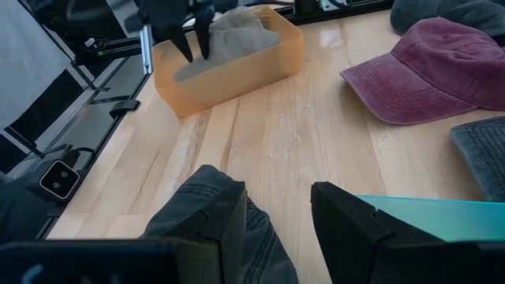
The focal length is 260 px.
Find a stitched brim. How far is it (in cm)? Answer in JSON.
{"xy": [404, 101], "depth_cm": 31.1}
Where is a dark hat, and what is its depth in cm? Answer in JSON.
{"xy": [479, 14], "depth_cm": 36.0}
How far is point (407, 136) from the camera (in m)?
0.308
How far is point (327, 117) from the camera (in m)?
0.360
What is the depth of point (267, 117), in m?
0.389
